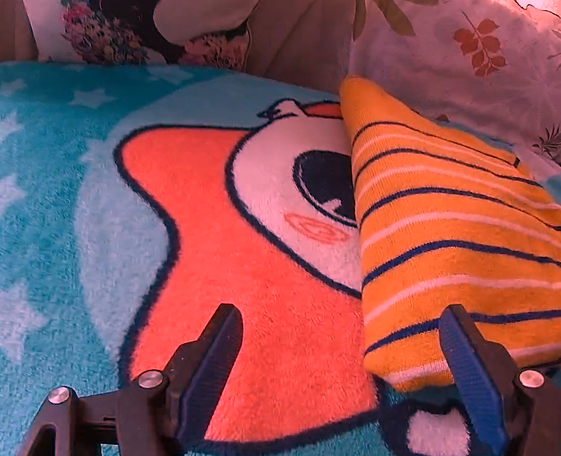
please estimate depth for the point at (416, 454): 0.136 metres
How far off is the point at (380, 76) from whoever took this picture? 0.411 metres
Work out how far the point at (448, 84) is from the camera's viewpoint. 0.386 metres
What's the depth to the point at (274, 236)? 0.228 metres
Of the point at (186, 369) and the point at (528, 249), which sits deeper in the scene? the point at (528, 249)
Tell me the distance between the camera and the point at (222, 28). 0.358 metres
